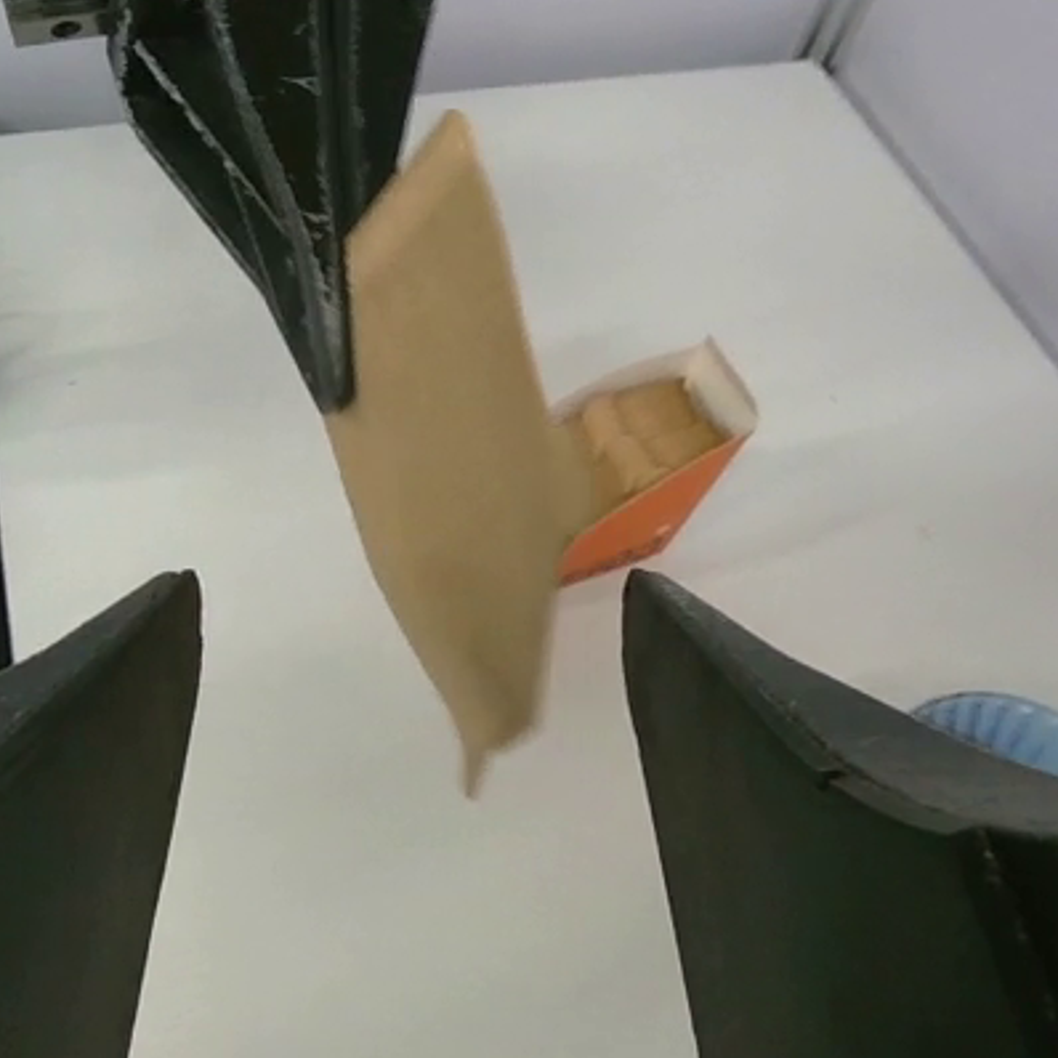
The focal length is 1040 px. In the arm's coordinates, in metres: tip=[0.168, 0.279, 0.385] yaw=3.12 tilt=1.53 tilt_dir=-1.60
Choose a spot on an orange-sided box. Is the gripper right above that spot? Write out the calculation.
Orange-sided box: at (655, 431)
Going straight down, the gripper lands at: (303, 1029)
Offset right in the image ≈ 0.150 m
Offset up in the image ≈ 0.242 m
Image right, in the arm's axes = (cos(yaw), sin(yaw)) = (cos(3.12), sin(3.12)) = (-1.000, 0.022)
Image up, in the arm's axes = (-sin(yaw), cos(yaw)) = (-0.022, -1.000)
Move = offset right * image right + offset up * image up = 0.150 * (-1.000, 0.022) + 0.242 * (-0.022, -1.000) = (-0.155, -0.239) m
Target = tip + move = (0.168, 0.279) + (-0.155, -0.239) = (0.013, 0.040) m
Length of the move = sqrt((-0.155)^2 + (-0.239)^2) = 0.285 m
Lined up (within 0.02 m)? 0.285 >= 0.02, so no
